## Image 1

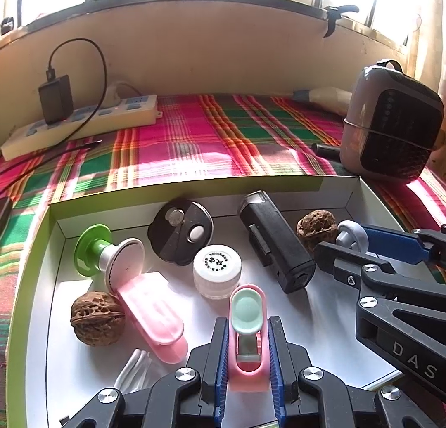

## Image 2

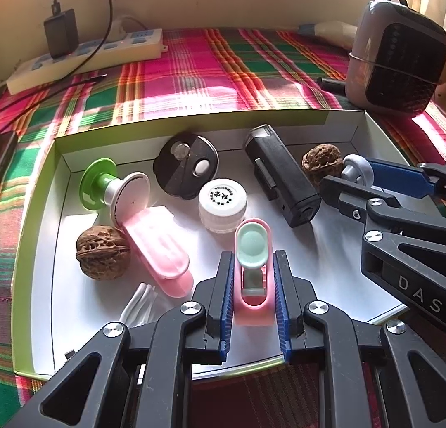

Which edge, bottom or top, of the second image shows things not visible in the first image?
Bottom

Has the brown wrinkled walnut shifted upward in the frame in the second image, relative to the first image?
Yes

